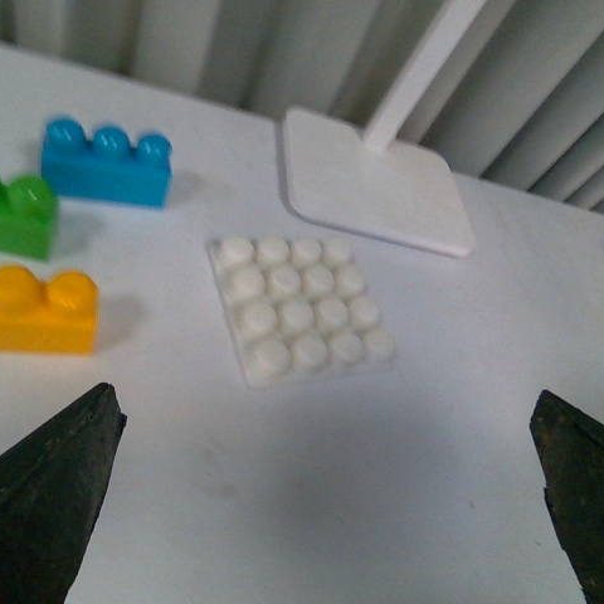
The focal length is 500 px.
fingertip distance (the blue block seen at <105, 169>) (mm): 331
hand lateral shift for the small orange-yellow two-stud plastic brick seen at <29, 315> (mm): left: 149
